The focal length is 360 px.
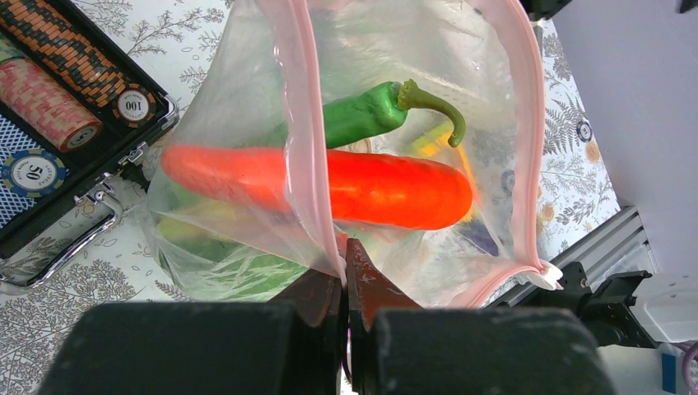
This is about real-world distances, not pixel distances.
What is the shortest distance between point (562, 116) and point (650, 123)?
0.480 ft

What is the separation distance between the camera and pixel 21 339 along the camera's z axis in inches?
11.39

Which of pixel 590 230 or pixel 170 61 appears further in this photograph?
pixel 590 230

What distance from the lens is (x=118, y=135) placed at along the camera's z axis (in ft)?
1.043

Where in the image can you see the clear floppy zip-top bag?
(411, 66)

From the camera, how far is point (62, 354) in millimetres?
31

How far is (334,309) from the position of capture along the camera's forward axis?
8.0cm

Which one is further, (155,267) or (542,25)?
(542,25)

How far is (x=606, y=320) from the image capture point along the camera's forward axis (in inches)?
16.72

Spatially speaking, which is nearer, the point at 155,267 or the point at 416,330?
the point at 416,330

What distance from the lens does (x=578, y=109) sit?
63.7 centimetres

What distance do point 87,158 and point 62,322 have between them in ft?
0.468

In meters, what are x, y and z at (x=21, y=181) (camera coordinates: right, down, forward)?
(-0.261, -0.016, 0.278)

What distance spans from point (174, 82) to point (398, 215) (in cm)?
31.9

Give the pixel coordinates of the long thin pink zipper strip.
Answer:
[296, 123]

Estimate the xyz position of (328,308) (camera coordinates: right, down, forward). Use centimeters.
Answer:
(-0.5, 2.3, 7.8)

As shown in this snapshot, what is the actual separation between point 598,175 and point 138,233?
2.383 feet

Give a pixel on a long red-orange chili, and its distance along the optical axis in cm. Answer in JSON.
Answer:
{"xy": [370, 185], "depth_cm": 14.4}

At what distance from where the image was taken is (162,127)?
1.052 ft

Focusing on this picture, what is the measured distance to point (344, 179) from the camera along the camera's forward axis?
141 mm

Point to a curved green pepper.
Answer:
(362, 115)
